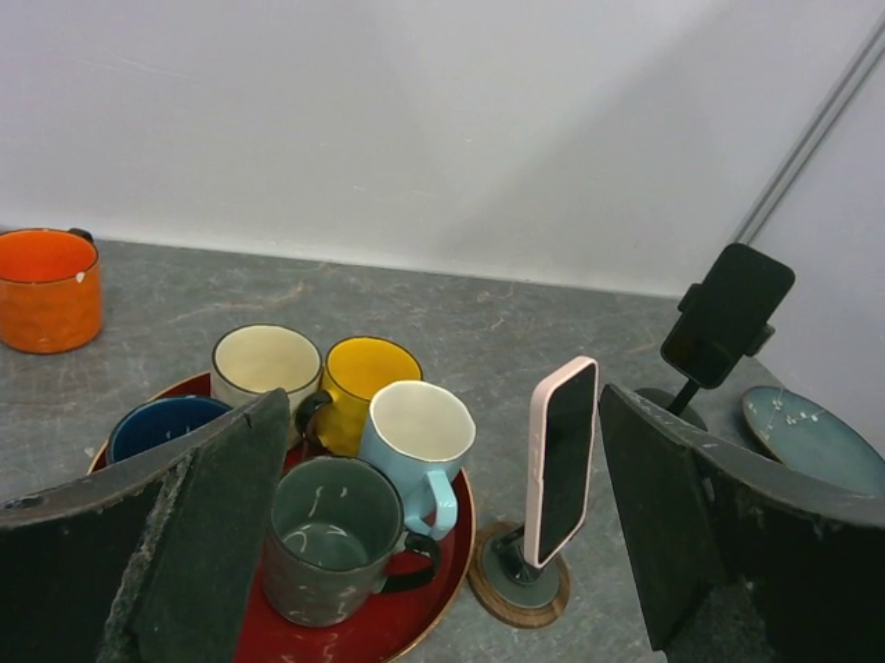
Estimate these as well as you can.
### From the viewpoint of someone looking back toward the camera, is the white cup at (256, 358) on their right or left?
1. left
2. right
2. right

### Suppose the picture is shown in a mirror. Does the white cup then appear on the right?
1. yes
2. no
1. yes

